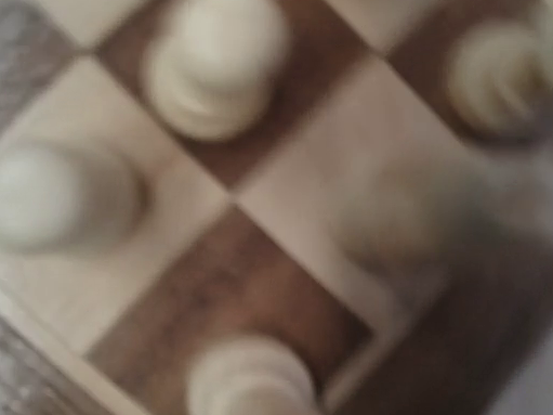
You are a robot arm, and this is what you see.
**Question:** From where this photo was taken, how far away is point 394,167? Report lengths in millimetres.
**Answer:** 106 millimetres

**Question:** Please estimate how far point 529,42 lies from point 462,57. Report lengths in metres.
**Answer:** 0.015 metres

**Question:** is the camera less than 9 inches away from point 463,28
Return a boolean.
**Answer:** true

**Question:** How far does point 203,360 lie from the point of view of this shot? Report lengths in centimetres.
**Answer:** 10.2 centimetres

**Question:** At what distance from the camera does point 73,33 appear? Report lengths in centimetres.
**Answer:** 9.8 centimetres

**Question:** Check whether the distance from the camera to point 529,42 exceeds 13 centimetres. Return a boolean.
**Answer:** false

